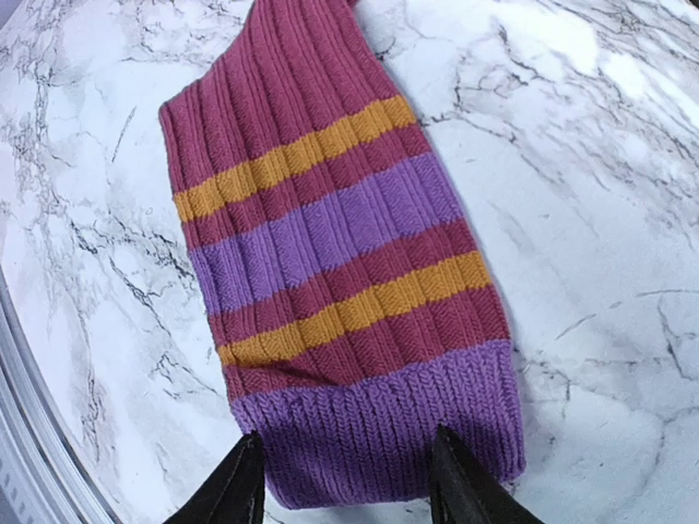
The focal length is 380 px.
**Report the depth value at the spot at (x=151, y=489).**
4.7 inches

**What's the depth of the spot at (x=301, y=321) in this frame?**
4.3 inches

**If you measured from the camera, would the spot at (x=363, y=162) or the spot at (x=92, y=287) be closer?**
The spot at (x=363, y=162)

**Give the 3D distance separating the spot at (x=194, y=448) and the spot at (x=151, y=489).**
1.4 inches

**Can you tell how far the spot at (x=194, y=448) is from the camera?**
4.6 inches

